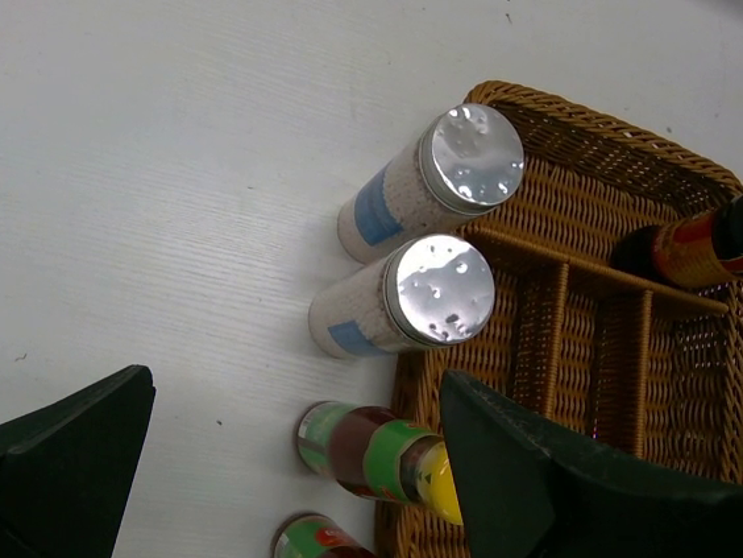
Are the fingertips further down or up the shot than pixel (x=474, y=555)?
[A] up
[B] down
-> [A] up
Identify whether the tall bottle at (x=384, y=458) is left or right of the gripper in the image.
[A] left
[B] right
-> [B] right
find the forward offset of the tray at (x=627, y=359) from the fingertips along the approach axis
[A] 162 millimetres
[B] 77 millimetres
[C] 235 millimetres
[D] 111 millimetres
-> [A] 162 millimetres
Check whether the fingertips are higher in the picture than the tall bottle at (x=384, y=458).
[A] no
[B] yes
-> [B] yes
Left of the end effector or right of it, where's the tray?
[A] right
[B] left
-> [A] right
